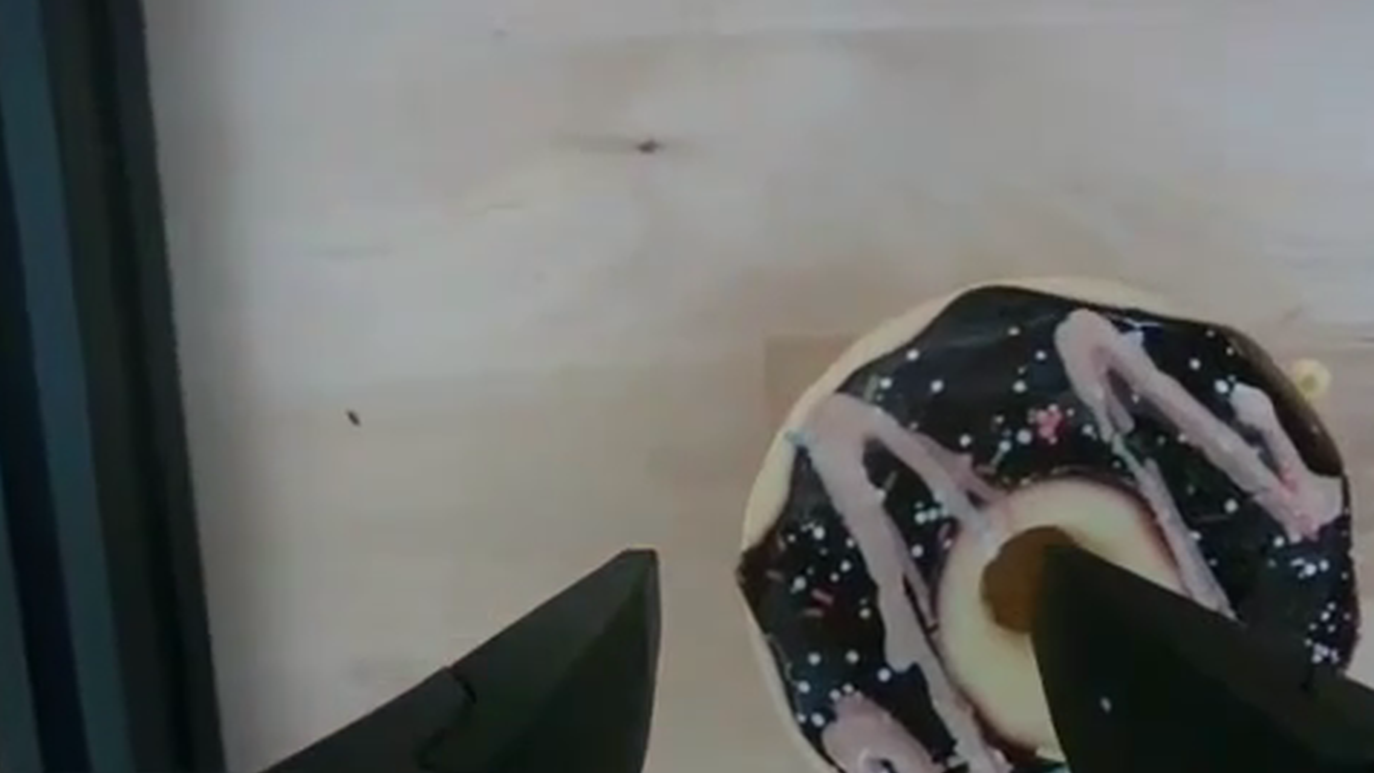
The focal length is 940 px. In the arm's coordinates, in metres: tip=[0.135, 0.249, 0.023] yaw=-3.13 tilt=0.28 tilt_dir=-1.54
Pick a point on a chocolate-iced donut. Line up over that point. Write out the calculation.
Chocolate-iced donut: at (1040, 575)
Where the gripper would land: (850, 565)
Error right in the image ≈ 0.020 m
Error up in the image ≈ 0.003 m
Image right, in the arm's axes = (cos(yaw), sin(yaw)) = (cos(-3.13), sin(-3.13)) = (-1.000, -0.012)
Image up, in the arm's axes = (-sin(yaw), cos(yaw)) = (0.012, -1.000)
Move = error right × image right + error up × image up = 0.020 × (-1.000, -0.012) + 0.003 × (0.012, -1.000) = (-0.020, -0.003) m
New position = tip + move = (0.135, 0.249) + (-0.020, -0.003) = (0.115, 0.246) m
Length of the move = √((-0.020)² + (-0.003)²) = 0.02022 m
Lined up before the move (within 0.02 m)? 0.02022 ≥ 0.02, so no
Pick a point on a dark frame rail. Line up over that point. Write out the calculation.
Dark frame rail: at (15, 330)
Where the gripper would land: (850, 565)
Error right in the image ≈ -0.119 m
Error up in the image ≈ 0.032 m
Image right, in the arm's axes = (cos(yaw), sin(yaw)) = (cos(-3.13), sin(-3.13)) = (-1.000, -0.012)
Image up, in the arm's axes = (-sin(yaw), cos(yaw)) = (0.012, -1.000)
Move = error right × image right + error up × image up = -0.119 × (-1.000, -0.012) + 0.032 × (0.012, -1.000) = (0.119, -0.031) m
New position = tip + move = (0.135, 0.249) + (0.119, -0.031) = (0.254, 0.218) m
Length of the move = √(0.119² + (-0.031)²) = 0.123 m
Lined up before the move (within 0.02 m)? 0.123 ≥ 0.02, so no
